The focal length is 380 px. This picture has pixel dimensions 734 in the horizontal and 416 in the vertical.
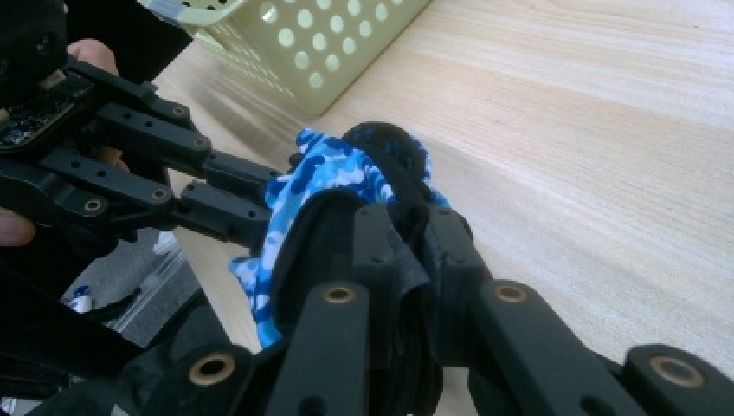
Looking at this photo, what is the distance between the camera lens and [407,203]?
4.04 inches

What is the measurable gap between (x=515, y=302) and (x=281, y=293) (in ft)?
0.253

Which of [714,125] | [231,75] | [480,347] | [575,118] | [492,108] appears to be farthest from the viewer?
[231,75]

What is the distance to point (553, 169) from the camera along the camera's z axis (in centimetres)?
15.2

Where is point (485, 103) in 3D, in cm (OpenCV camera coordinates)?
(5.9, -5.2, 18.6)

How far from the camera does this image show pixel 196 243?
0.239 m

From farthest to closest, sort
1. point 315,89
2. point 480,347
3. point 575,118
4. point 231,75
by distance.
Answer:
point 231,75 → point 315,89 → point 575,118 → point 480,347

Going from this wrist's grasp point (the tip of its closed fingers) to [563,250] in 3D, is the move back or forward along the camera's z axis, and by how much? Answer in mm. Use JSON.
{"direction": "forward", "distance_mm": 21}

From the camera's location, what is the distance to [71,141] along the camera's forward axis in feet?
0.523

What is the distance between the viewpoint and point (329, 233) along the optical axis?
126 millimetres

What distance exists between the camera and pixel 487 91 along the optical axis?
0.189 meters

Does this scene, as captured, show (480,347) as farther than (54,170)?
No

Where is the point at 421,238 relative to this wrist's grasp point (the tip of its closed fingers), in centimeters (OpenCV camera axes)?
(0.5, 0.1, -1.9)

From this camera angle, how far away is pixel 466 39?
0.714 feet

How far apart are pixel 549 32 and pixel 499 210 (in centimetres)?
10.5

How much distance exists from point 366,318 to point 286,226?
0.275ft

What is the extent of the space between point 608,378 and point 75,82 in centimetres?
21.2

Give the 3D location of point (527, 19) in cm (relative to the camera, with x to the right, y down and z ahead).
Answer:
(8.7, -10.2, 20.2)

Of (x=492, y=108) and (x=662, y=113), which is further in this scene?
(x=492, y=108)

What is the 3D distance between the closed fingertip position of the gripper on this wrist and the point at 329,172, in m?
0.041

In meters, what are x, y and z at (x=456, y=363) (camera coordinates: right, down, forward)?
(0.019, 0.032, 0.077)

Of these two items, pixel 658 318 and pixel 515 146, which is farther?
pixel 515 146

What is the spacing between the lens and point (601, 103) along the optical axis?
15.6cm

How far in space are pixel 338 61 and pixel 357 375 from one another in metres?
0.211

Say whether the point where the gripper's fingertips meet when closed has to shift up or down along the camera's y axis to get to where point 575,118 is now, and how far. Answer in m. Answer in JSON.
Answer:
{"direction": "up", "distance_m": 0.044}

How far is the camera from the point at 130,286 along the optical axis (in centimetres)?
127.2

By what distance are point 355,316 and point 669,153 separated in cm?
13.7
